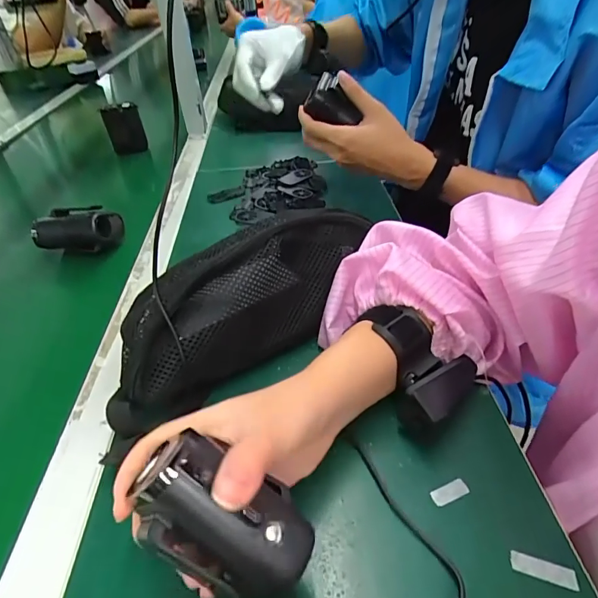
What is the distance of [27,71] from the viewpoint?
1.235 m

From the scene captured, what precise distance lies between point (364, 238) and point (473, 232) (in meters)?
0.089

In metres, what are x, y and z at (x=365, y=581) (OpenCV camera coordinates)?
(0.038, 0.161, 0.232)

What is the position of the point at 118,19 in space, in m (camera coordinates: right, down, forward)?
(-0.982, -1.521, 2.208)

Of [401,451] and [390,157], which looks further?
[390,157]

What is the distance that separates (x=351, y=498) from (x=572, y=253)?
0.652ft

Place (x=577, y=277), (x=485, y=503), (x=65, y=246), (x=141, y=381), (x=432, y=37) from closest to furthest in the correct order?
(x=577, y=277) < (x=485, y=503) < (x=141, y=381) < (x=65, y=246) < (x=432, y=37)

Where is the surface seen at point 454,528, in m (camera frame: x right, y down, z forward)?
(0.096, 0.140, 0.248)

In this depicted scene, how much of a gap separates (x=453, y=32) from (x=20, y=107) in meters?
1.336

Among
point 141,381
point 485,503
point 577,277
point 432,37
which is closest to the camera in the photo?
point 577,277

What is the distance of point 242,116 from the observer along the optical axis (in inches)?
32.66

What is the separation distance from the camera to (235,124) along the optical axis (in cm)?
87.8

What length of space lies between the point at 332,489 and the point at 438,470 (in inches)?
2.89

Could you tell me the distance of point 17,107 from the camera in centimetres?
128.6

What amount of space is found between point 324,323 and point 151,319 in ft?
0.453

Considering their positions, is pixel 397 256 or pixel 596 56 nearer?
pixel 397 256

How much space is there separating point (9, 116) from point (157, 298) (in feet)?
4.658

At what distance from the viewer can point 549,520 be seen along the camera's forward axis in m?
0.254

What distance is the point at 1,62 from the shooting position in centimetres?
120.8

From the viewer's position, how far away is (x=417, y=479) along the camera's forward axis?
0.272 metres

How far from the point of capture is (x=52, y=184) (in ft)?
4.318

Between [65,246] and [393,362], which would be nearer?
[393,362]

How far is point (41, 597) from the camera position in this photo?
0.233m
